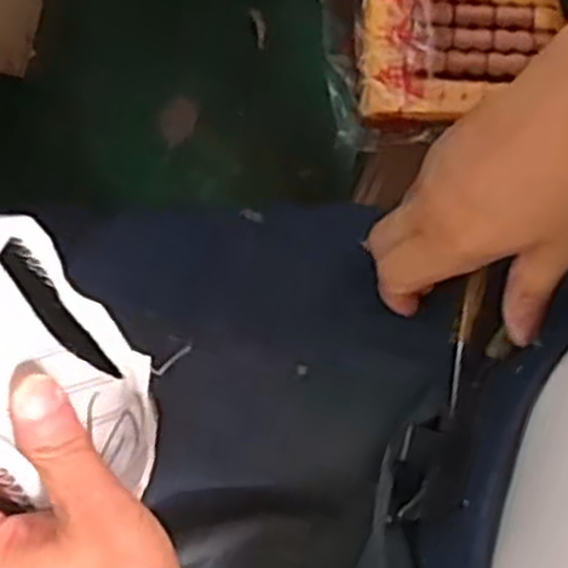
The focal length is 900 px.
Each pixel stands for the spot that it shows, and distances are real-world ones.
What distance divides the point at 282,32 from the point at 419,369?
711 millimetres

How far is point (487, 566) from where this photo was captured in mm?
376

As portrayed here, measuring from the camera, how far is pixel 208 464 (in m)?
0.476

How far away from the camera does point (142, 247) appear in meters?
0.504

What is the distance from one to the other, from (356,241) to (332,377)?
8.2 centimetres

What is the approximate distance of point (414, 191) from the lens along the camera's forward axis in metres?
0.452

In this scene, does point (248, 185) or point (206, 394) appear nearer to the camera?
point (206, 394)

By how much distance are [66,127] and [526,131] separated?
0.723 m

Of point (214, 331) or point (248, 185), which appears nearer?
point (214, 331)

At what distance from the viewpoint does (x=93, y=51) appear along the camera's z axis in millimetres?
1045

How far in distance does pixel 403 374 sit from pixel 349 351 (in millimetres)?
31

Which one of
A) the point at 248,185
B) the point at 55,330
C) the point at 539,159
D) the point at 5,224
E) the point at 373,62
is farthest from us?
the point at 248,185

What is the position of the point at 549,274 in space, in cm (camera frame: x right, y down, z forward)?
(12.8, -0.4, 44.5)

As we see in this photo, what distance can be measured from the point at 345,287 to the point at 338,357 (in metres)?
0.040

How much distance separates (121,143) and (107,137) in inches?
0.70

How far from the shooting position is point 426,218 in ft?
1.443

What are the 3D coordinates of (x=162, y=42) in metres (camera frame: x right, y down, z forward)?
(-0.142, -0.281, 1.067)

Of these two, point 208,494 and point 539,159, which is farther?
point 208,494

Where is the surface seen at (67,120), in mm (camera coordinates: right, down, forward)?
(-247, -185, 1027)

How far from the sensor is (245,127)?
42.04 inches

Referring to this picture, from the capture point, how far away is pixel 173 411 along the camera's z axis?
47.3 cm

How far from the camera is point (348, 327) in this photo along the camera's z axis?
1.592ft

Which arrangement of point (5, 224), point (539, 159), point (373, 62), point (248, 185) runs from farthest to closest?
point (248, 185) > point (373, 62) > point (539, 159) > point (5, 224)
